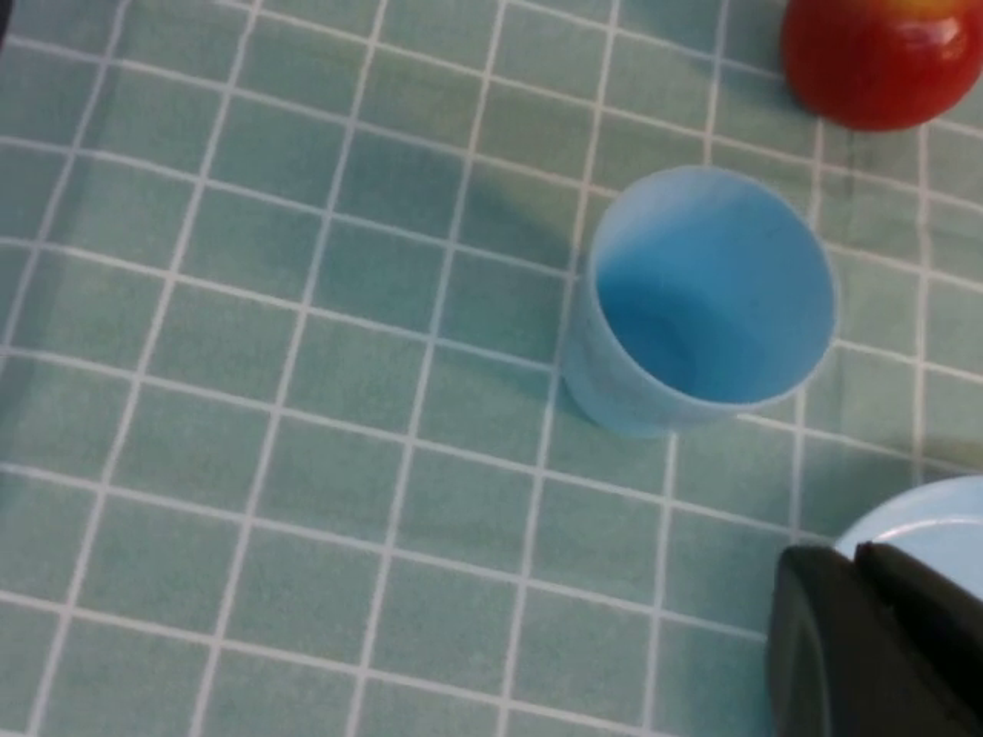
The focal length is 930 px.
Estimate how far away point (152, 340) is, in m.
0.361
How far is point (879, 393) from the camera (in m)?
0.397
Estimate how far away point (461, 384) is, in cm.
37.4
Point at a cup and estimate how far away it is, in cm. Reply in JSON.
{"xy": [698, 300], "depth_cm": 36.5}
